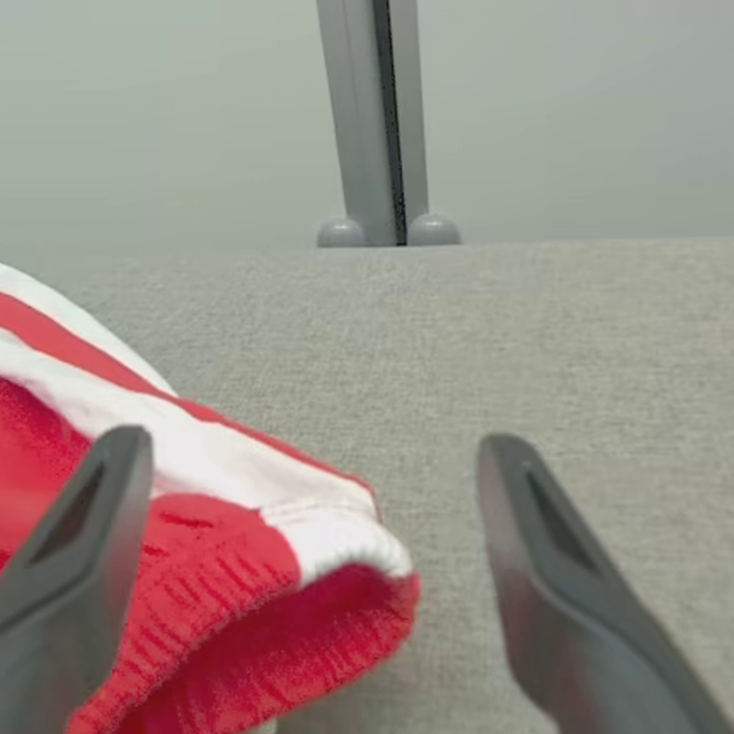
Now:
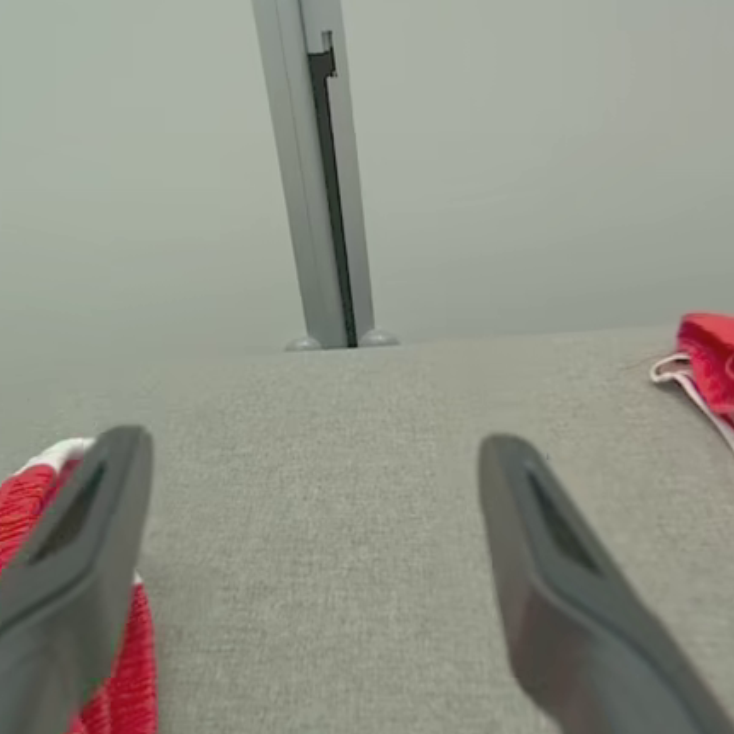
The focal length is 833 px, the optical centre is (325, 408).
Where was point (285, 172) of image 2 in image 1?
[322, 3]
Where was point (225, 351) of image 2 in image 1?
[248, 230]
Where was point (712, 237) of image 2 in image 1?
out of view
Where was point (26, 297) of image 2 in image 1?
[17, 157]
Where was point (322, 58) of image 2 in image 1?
out of view
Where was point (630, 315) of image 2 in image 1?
out of view
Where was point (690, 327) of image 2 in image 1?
out of view
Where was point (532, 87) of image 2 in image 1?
out of view
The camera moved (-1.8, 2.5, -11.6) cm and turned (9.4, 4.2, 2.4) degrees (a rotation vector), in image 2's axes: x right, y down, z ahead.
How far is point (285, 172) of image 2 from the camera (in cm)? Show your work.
Same point in image 1: (322, 3)
Lens distortion: small
Without the rotation = (322, 3) rotated by (-9.4, -4.2, -2.4) degrees = (250, 161)
Parallax in x = 250 - 285 = -35 px
Pixels from centre = 250 - 325 = -75 px
Depth = (focal length · move right - pixels from centre · move ahead) / parallax = (833 · (-1.8) - (-75) · (-11.6)) / (-35) = (-1499.4 - 870) / (-35) = -2369.4 / (-35) = 67.7 cm
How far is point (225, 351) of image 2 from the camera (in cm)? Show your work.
Same point in image 1: (248, 230)
Lens distortion: small
Without the rotation = (248, 230) rotated by (-9.4, -4.2, -2.4) degrees = (184, 373)
Parallax in x = 184 - 225 = -41 px
Pixels from centre = 184 - 325 = -141 px
Depth = (focal length · move right - pixels from centre · move ahead) / parallax = (833 · (-1.8) - (-141) · (-11.6)) / (-41) = (-1499.4 - 1635.6) / (-41) = -3135 / (-41) = 76.5 cm
